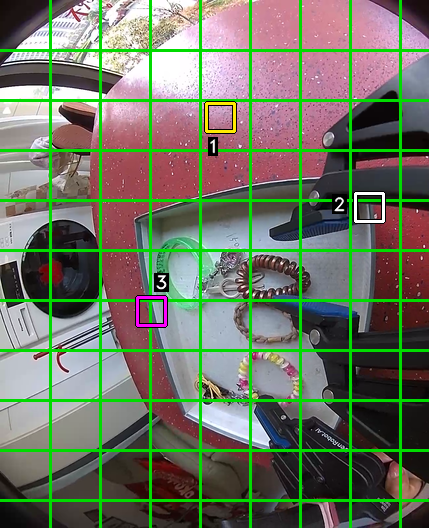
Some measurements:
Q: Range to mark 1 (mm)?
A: 157 millimetres
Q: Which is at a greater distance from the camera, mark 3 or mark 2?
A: Mark 3
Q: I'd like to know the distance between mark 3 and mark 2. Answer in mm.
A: 226 millimetres
